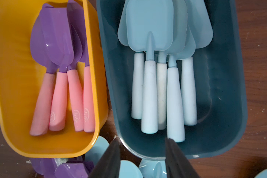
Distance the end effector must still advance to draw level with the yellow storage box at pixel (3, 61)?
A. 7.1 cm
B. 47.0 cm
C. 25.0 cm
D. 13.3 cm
D.
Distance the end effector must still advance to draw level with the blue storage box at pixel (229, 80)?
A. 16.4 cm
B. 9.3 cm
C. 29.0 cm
B.
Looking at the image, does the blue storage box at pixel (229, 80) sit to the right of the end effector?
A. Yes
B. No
A.
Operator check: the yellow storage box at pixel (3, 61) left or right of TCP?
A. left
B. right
A.
